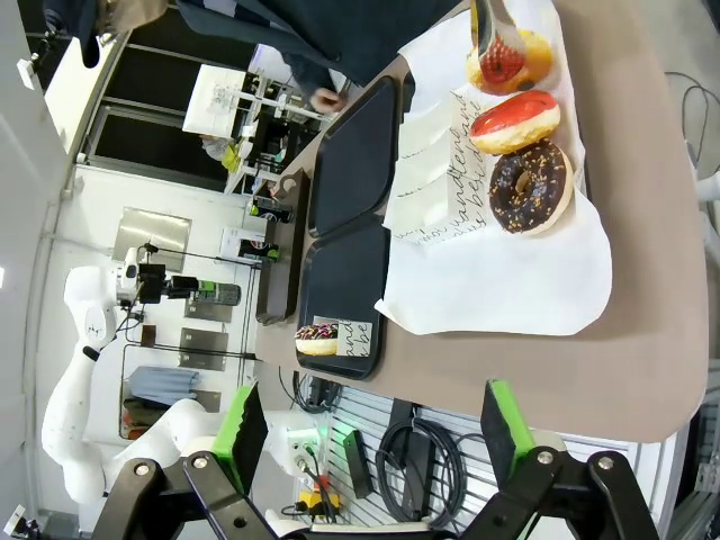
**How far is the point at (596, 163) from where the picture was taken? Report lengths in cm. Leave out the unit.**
32.3

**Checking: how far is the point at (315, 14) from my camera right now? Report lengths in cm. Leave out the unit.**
66.0

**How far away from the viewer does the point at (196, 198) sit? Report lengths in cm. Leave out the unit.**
338.3

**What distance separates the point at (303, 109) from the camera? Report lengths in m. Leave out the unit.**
3.010

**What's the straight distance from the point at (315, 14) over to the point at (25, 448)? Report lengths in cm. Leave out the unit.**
348.3

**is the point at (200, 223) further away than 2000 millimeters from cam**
yes

